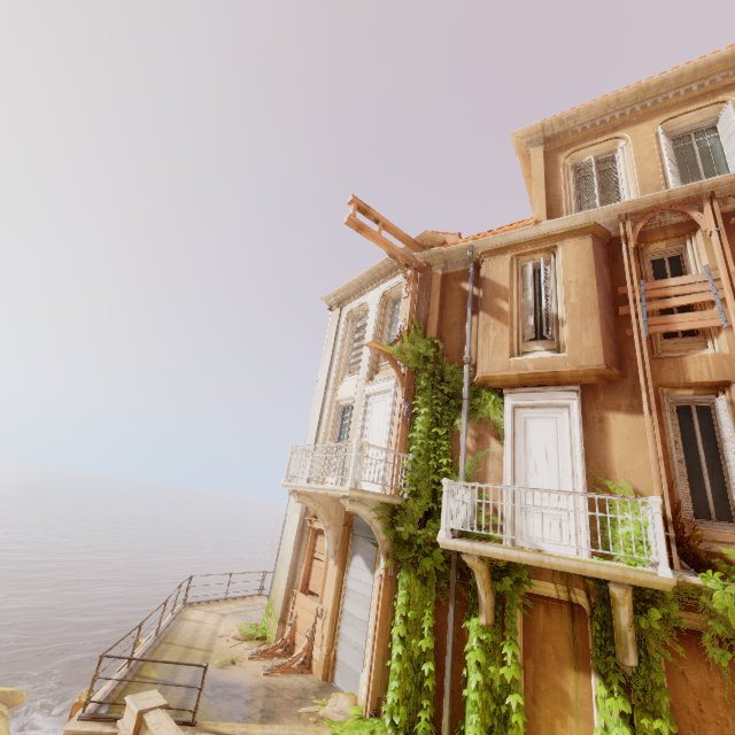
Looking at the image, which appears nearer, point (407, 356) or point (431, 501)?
point (431, 501)

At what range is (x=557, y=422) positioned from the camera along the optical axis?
27.9ft

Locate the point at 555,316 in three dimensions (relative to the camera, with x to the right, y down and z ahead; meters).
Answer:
(4.69, -1.28, 9.18)

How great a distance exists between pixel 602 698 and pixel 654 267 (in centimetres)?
927

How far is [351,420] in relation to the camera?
1269cm

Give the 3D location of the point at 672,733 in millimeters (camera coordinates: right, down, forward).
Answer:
(4813, 5774, 5801)

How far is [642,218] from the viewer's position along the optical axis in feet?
30.0

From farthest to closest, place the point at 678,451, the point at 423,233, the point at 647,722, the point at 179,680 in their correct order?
1. the point at 423,233
2. the point at 179,680
3. the point at 678,451
4. the point at 647,722

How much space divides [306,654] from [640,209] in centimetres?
1483

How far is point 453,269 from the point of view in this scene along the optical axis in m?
11.8

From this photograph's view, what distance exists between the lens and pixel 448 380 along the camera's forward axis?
1038 cm

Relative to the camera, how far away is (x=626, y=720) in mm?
5973

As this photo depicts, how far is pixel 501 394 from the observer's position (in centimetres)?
955

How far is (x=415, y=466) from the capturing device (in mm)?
9625

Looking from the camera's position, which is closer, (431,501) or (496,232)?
(431,501)

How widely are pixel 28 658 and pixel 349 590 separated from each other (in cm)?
3230

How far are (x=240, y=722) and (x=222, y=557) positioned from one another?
81.4 meters

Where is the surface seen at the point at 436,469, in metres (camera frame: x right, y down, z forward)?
(1.80, 2.63, 9.52)

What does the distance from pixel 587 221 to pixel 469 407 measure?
19.2 feet

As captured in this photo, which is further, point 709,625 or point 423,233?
point 423,233

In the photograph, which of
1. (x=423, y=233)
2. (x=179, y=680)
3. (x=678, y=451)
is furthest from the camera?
(x=423, y=233)

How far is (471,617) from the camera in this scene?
7676 millimetres

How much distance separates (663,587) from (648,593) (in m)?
1.23
